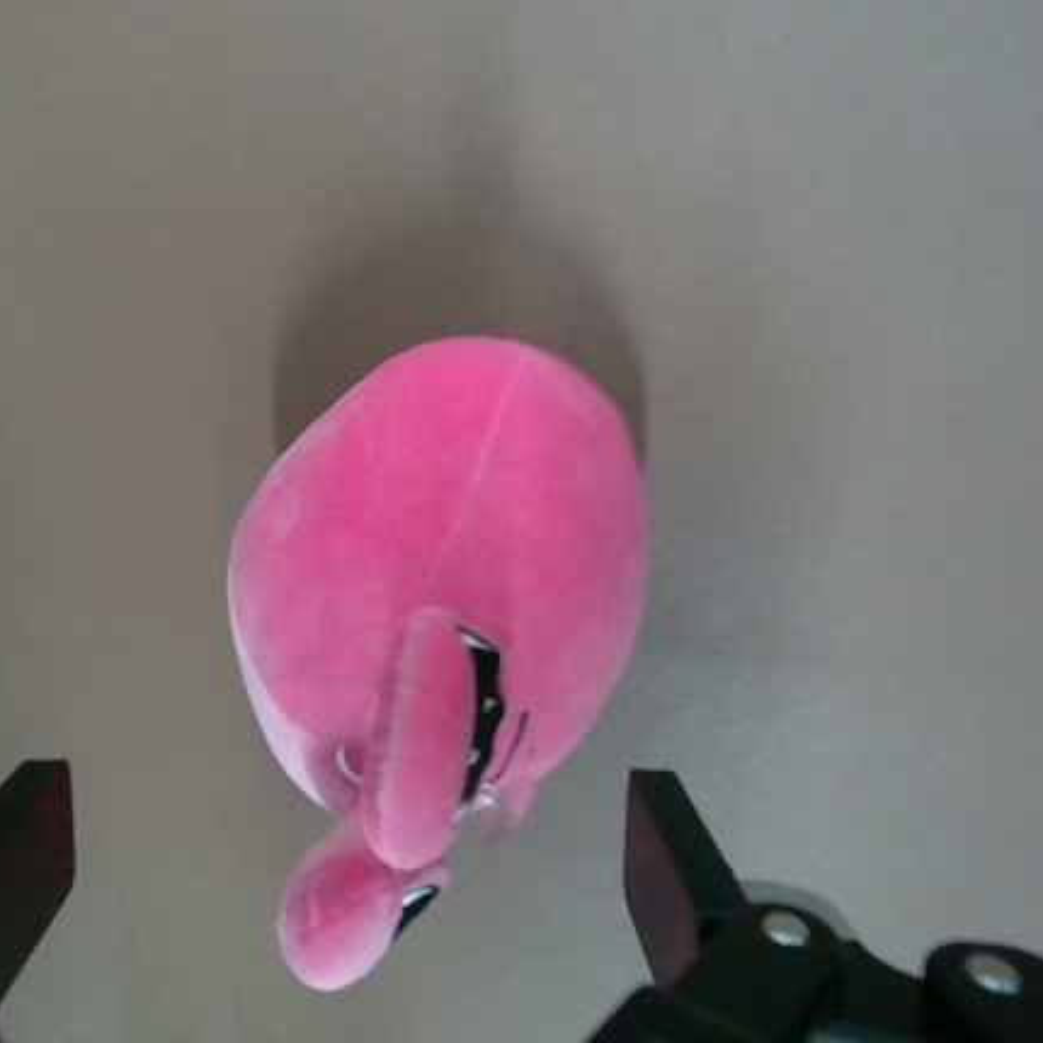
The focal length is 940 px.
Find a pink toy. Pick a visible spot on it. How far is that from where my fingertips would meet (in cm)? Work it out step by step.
Where the fingertips would meet: at (350, 826), depth: about 16.4 cm
Pink toy: at (437, 556), depth: about 26.9 cm
Ahead = object depth - fingertip depth = 26.9 - 16.4 = 10.5 cm
Right of the fingertips: about 1.8 cm
Down from the fingertips: about -3.8 cm
Straight-line distance = sqrt(ahead^2 + right^2 + down^2) = sqrt(10.5^2 + 1.8^2 + (-3.8)^2) = 11.3 cm
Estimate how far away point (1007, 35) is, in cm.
28.4
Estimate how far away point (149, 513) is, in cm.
44.8
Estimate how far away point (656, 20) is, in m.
0.313
